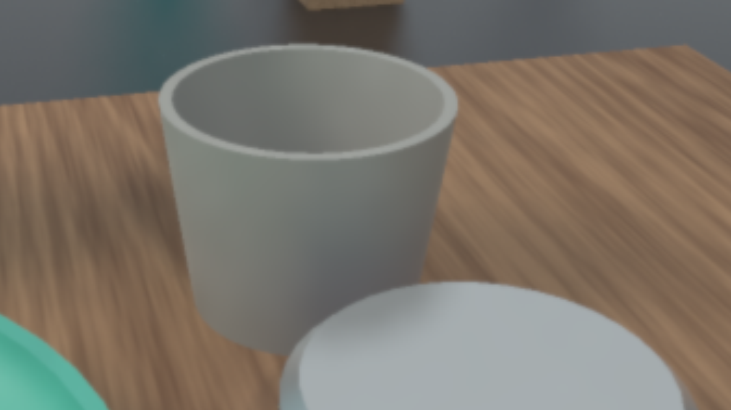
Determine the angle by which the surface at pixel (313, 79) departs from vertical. 7 deg.
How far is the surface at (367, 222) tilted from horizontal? 82 deg.
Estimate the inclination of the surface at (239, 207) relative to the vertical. 8 deg.
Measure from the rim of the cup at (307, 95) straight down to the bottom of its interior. 0.055 m.
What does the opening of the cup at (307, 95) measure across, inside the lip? 0.072 m.
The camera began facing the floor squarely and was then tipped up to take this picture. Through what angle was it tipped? 63 deg.
